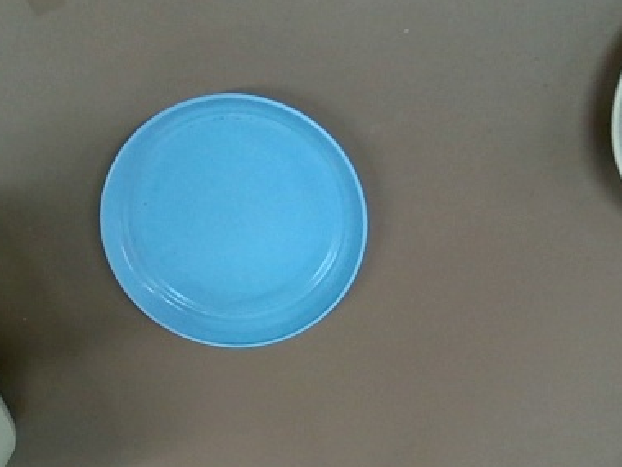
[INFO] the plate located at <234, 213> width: 0.198 m
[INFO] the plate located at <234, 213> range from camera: 0.486 m
